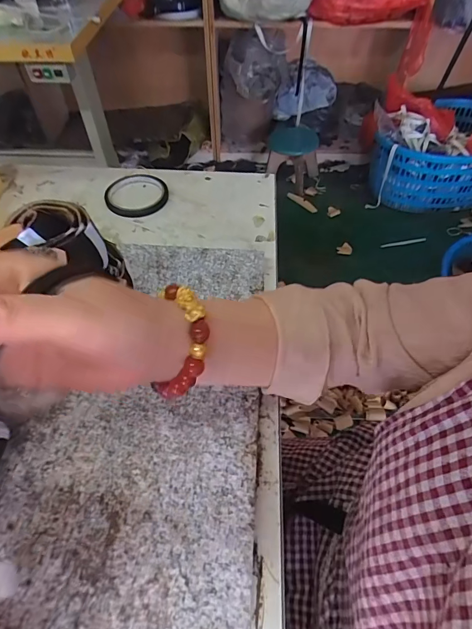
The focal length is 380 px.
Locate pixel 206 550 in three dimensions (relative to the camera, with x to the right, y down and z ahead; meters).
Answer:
(-0.022, 0.176, 0.285)

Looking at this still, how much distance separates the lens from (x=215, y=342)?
237 millimetres

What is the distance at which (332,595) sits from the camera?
0.345 meters

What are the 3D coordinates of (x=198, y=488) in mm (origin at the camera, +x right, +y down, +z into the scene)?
(-31, 142, 311)

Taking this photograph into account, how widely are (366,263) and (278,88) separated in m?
0.867

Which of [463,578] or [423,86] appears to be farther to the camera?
[423,86]

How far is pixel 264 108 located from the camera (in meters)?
1.658

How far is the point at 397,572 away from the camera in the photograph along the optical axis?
8.71 inches

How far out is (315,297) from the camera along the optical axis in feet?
0.999

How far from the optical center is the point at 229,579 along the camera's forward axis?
27.5 cm

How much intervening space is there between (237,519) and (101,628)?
0.113 metres

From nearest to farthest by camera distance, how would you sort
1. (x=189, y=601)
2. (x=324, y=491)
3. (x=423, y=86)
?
(x=189, y=601) → (x=324, y=491) → (x=423, y=86)

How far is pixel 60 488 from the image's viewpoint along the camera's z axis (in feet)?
1.016

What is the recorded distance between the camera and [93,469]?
1.047 feet

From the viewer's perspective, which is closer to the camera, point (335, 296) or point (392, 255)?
point (335, 296)

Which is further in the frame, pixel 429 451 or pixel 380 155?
pixel 380 155

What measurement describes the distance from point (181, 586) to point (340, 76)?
229.4 cm

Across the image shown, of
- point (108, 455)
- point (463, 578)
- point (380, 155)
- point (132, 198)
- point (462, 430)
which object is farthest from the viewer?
point (380, 155)

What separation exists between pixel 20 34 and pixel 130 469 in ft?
3.632

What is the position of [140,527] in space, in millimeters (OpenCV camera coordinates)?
(-74, 164, 294)

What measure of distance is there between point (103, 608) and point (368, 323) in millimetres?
278

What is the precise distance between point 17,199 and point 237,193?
0.325 metres

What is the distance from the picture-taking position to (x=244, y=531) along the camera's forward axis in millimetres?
294
